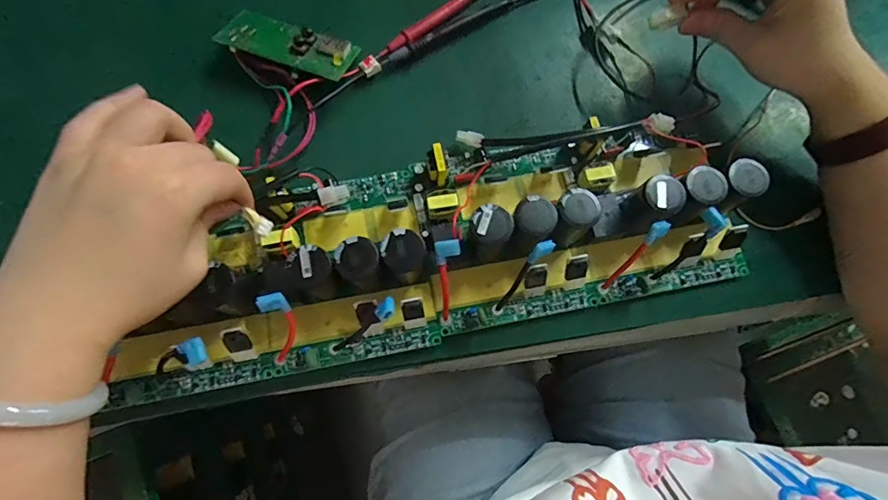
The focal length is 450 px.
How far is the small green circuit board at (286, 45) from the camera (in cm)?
36.8
